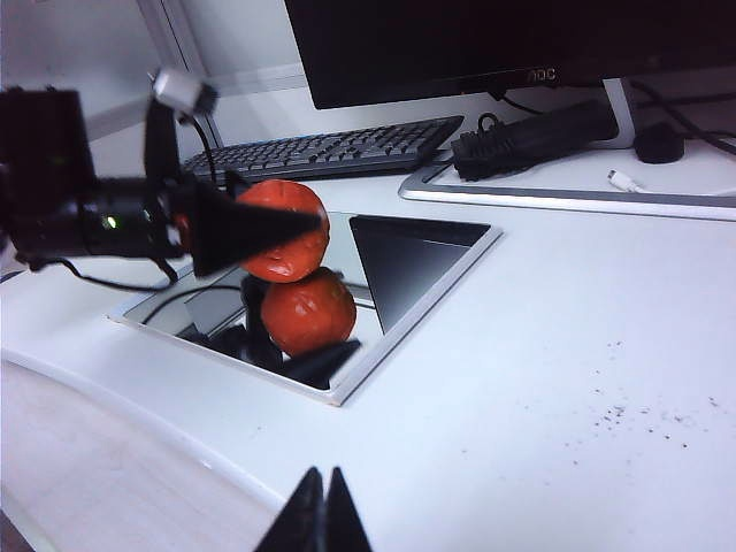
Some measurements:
Which is farther from the spot the photo was taken from, the spot at (407, 97) or the spot at (61, 139)?
Answer: the spot at (407, 97)
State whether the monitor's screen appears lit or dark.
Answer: dark
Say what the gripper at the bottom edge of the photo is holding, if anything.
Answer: nothing
For this photo, is the spot at (459, 375) or the spot at (462, 258) closer to the camera?
Answer: the spot at (459, 375)
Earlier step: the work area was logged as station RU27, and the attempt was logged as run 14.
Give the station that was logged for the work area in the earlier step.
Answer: RU27
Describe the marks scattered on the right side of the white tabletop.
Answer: small dark specks
Please tell me the depth of the orange near (288, 263) as seen from the camera. [centimeters]
Answer: about 36.0 cm
